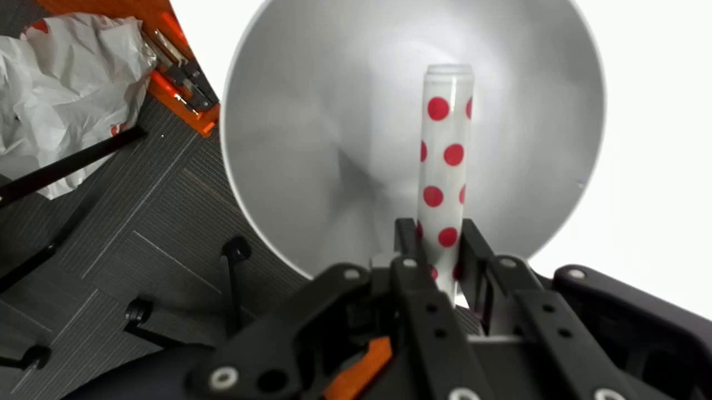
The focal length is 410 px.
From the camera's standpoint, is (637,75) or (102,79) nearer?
(637,75)

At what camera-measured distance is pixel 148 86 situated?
3.102 feet

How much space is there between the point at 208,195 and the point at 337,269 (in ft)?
3.330

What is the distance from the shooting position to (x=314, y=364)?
0.103 meters

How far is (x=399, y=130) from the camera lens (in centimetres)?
24.6

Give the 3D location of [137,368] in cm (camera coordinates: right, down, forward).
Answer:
(-40.8, 30.6, 75.1)

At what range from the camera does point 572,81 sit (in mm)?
190

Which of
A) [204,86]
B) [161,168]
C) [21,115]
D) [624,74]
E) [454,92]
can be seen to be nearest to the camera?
[454,92]

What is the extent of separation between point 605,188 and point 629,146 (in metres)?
0.030

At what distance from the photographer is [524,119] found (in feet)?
0.725

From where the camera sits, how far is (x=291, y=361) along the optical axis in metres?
0.089

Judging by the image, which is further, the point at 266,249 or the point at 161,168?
the point at 266,249

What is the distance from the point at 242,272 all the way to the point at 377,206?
97.9 cm

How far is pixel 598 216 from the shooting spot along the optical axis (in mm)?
278

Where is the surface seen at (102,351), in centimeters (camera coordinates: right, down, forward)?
(-80.5, 47.1, 128.3)

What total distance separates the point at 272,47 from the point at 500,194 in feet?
0.468

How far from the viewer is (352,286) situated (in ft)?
0.375

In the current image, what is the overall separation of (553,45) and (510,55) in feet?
0.084

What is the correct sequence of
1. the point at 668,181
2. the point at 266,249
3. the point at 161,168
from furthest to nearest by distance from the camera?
the point at 266,249
the point at 161,168
the point at 668,181

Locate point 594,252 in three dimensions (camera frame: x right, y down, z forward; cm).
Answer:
(16.7, 3.6, 28.9)

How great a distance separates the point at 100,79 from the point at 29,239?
636 mm

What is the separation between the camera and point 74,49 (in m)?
0.746

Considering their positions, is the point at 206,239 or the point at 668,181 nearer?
the point at 668,181
